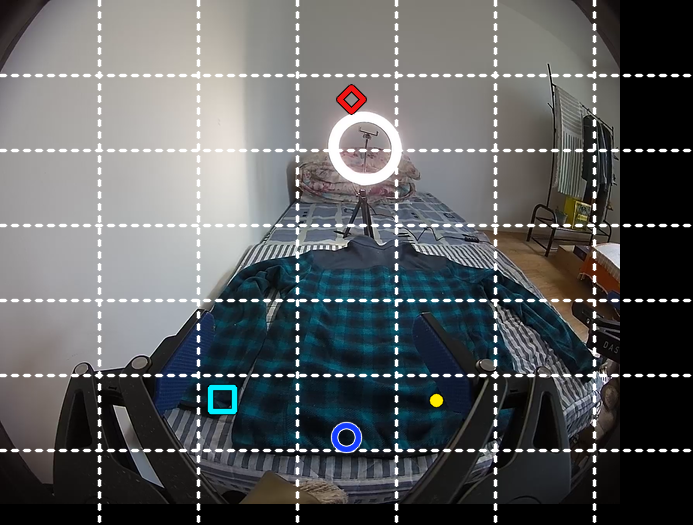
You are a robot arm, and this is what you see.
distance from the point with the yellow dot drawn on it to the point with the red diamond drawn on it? The point with the yellow dot drawn on it and the point with the red diamond drawn on it are 79.6 in apart.
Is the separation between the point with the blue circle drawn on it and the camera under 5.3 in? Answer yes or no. no
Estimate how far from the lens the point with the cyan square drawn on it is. The point with the cyan square drawn on it sits 13.1 in from the camera.
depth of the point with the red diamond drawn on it The estimated depth of the point with the red diamond drawn on it from the camera is 66.0 in.
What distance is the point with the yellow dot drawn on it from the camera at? The point with the yellow dot drawn on it appears at a camera distance of 11.7 in.
